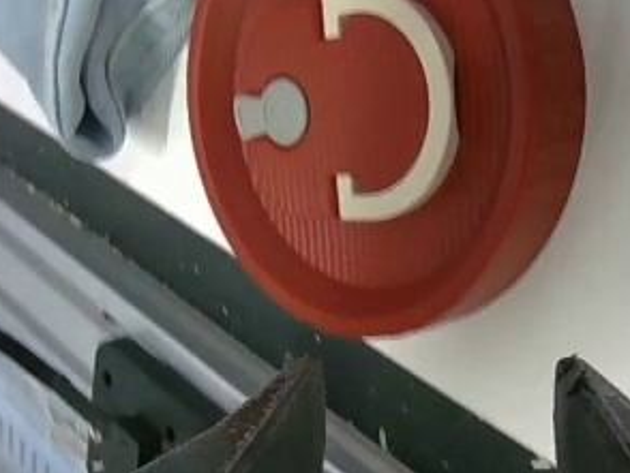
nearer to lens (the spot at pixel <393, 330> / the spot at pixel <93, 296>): spot at pixel <393, 330>
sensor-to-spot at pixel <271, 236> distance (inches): 9.1
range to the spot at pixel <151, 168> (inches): 11.7
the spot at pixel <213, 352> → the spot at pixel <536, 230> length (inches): 5.8
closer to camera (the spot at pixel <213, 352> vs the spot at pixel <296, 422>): spot at pixel <296, 422>
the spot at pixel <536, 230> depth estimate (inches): 7.0
